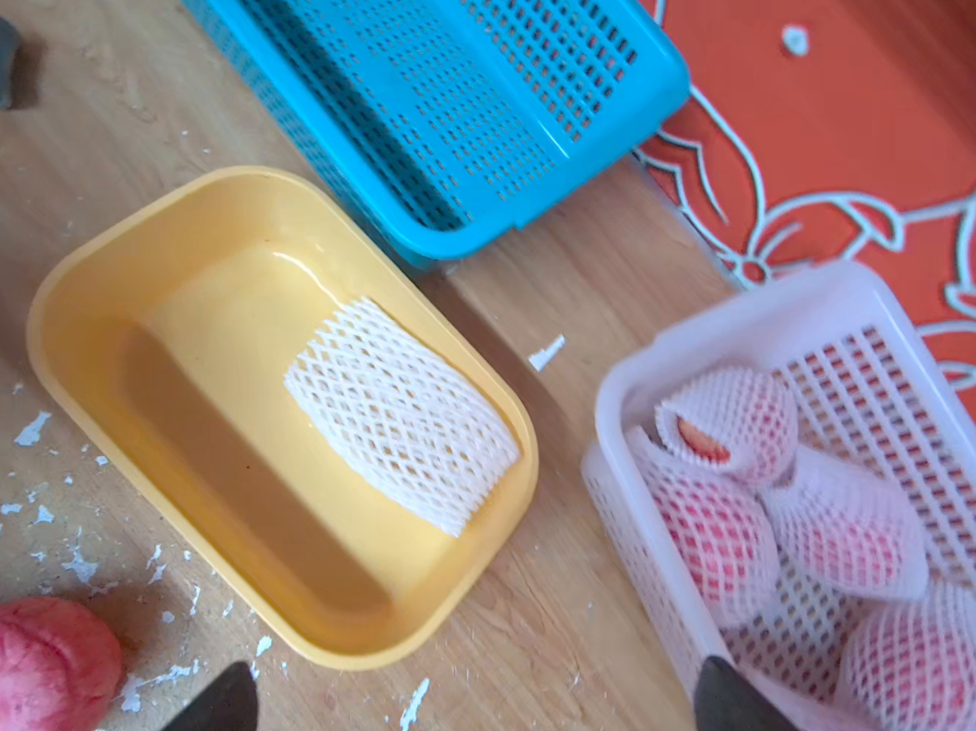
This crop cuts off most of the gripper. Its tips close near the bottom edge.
hand lateral shift for the yellow tub @ (46, 339): 20.2 cm left
